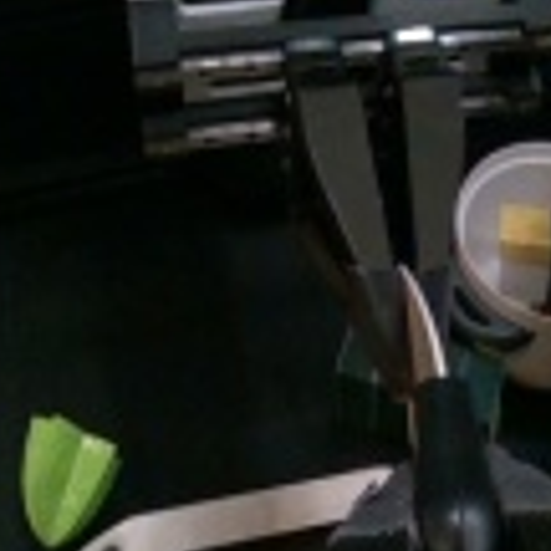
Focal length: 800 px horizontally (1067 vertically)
Give me the depth of the point at (48, 415).
A: 39 inches
B: 79 inches
C: 19 inches
D: 160 inches
Answer: C
Guess how far the point at (522, 22) is from the lens.
A: 23 inches
B: 5 inches
C: 49 inches
D: 11 inches
Answer: D
I'd like to know which is nearer the camera: the point at (22, 22) or the point at (43, 349).
A: the point at (43, 349)
B: the point at (22, 22)
Answer: A
Between the point at (145, 507) and the point at (186, 390), how far is it? A rough figure will do.
Answer: 3 inches
From this vantage point, how far off is the point at (145, 507)?
A: 26 inches
B: 40 inches
C: 17 inches
Answer: C
The point at (186, 390) further away than the point at (288, 28)?
A: Yes
B: No
Answer: A
